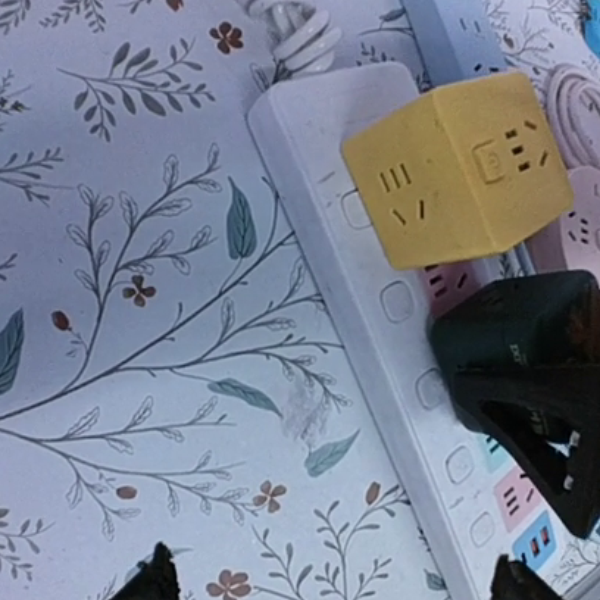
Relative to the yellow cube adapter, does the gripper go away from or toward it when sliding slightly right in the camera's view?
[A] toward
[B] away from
[A] toward
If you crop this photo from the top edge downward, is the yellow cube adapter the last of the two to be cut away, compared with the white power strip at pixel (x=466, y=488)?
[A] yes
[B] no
[B] no
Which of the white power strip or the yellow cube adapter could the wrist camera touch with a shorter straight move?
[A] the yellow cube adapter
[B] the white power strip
[A] the yellow cube adapter
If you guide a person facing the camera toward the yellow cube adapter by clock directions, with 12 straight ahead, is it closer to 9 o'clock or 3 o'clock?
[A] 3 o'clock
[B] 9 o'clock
[B] 9 o'clock
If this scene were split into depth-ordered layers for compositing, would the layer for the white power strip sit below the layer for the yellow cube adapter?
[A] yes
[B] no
[A] yes
